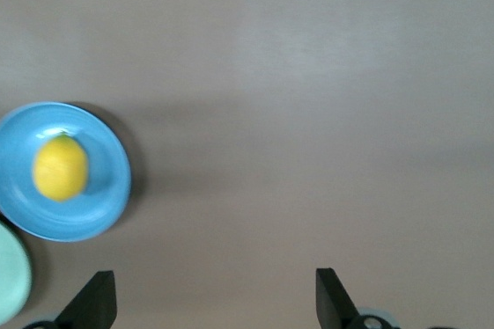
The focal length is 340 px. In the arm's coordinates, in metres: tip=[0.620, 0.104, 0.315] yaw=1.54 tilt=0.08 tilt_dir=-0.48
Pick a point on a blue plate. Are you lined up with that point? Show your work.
Blue plate: pixel (99, 201)
Going straight down, the gripper lands at: (236, 149)
Error right in the image: about -0.196 m
Error up in the image: about -0.070 m
Image right, in the arm's axes = (cos(yaw), sin(yaw)) = (cos(1.54), sin(1.54)) = (0.031, 1.000)
Image up, in the arm's axes = (-sin(yaw), cos(yaw)) = (-1.000, 0.031)
Move = error right * image right + error up * image up = -0.196 * (0.031, 1.000) + (-0.070) * (-1.000, 0.031) = (0.064, -0.198) m
Goal = tip + move = (0.620, 0.104) + (0.064, -0.198) = (0.684, -0.094) m
Distance to move = sqrt(0.064^2 + (-0.198)^2) = 0.208 m
Lined up (within 0.02 m)? 0.208 >= 0.02, so no
